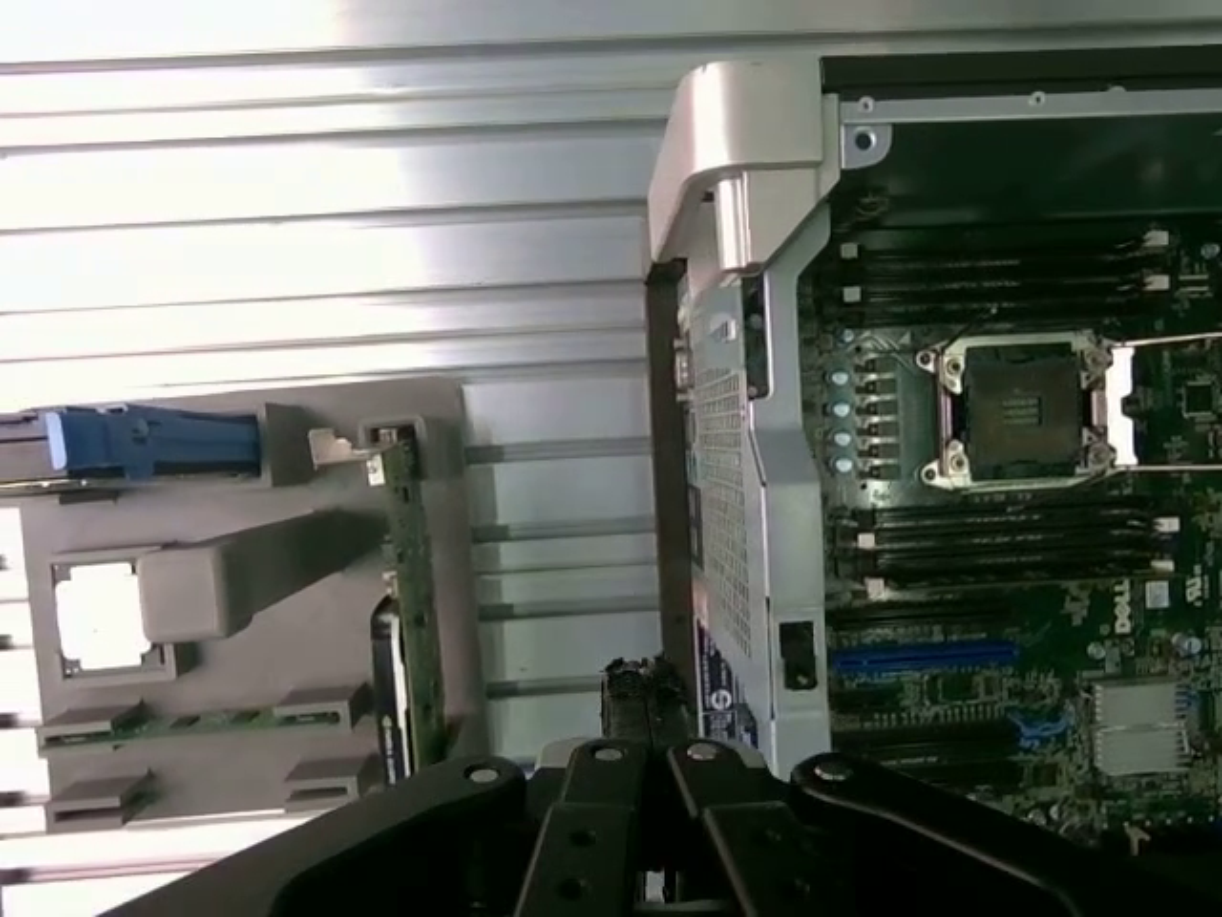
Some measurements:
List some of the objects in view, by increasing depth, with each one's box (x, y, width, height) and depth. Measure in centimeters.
silver computer case: [649, 55, 573, 719]; 21.0 cm
green circuit board: [378, 428, 69, 338]; 30.6 cm
silver CPU chip: [55, 562, 98, 110]; 35.2 cm
green circuit board: [42, 705, 298, 48]; 35.6 cm
green circuit board: [800, 218, 422, 634]; 36.4 cm

